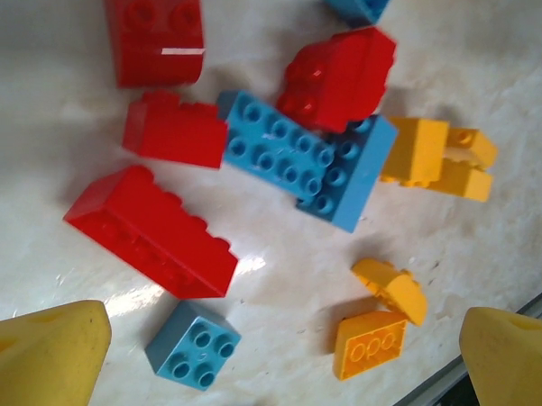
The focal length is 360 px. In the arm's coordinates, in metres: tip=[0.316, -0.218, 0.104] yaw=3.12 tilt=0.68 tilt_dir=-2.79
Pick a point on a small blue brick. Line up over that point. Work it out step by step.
Small blue brick: pixel (191, 347)
Going straight down, the gripper lands at: (195, 252)
Error right in the image: about 0.002 m
Error up in the image: about -0.053 m
Image right, in the arm's axes = (cos(yaw), sin(yaw)) = (cos(3.12), sin(3.12)) = (-1.000, 0.022)
Image up, in the arm's axes = (-sin(yaw), cos(yaw)) = (-0.022, -1.000)
Move = error right * image right + error up * image up = 0.002 * (-1.000, 0.022) + (-0.053) * (-0.022, -1.000) = (-0.001, 0.053) m
New position = tip + move = (0.316, -0.218) + (-0.001, 0.053) = (0.315, -0.165) m
Distance to move = sqrt((-0.001)^2 + 0.053^2) = 0.053 m
Lined up before the move (within 0.02 m)? 0.053 >= 0.02, so no
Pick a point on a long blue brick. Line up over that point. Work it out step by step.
Long blue brick: pixel (269, 145)
Going straight down, the gripper lands at: (195, 252)
Error right in the image: about 0.044 m
Error up in the image: about 0.040 m
Image right, in the arm's axes = (cos(yaw), sin(yaw)) = (cos(3.12), sin(3.12)) = (-1.000, 0.022)
Image up, in the arm's axes = (-sin(yaw), cos(yaw)) = (-0.022, -1.000)
Move = error right * image right + error up * image up = 0.044 * (-1.000, 0.022) + 0.040 * (-0.022, -1.000) = (-0.045, -0.039) m
New position = tip + move = (0.316, -0.218) + (-0.045, -0.039) = (0.271, -0.257) m
Distance to move = sqrt((-0.045)^2 + (-0.039)^2) = 0.060 m
Lined up before the move (within 0.02 m)? 0.060 >= 0.02, so no
